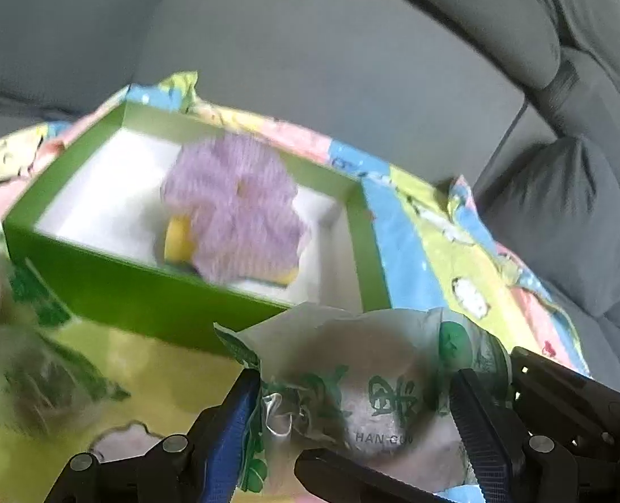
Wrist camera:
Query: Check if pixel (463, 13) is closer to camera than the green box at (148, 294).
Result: No
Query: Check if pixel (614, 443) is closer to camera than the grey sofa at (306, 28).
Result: Yes
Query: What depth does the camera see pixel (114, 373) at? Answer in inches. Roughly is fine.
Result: 8 inches.
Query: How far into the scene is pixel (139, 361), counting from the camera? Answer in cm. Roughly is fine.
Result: 21 centimetres or so.
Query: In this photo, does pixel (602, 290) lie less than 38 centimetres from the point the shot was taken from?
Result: No
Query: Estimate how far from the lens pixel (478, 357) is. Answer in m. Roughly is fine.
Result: Pixel (478, 357) sits about 0.11 metres away.
